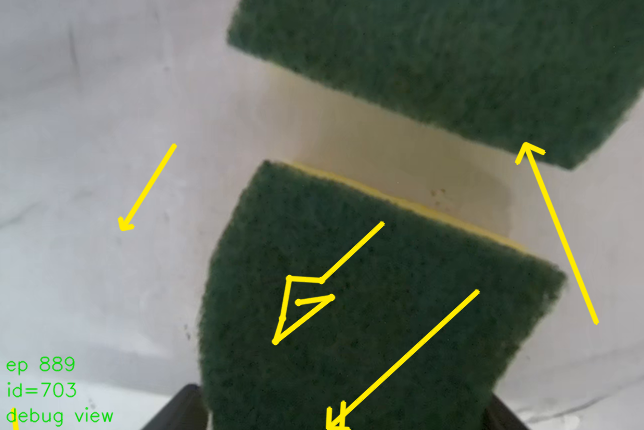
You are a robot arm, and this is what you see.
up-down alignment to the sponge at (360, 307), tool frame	Up 0.041 m.
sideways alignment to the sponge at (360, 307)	Right 0.004 m.
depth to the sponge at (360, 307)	0.069 m.
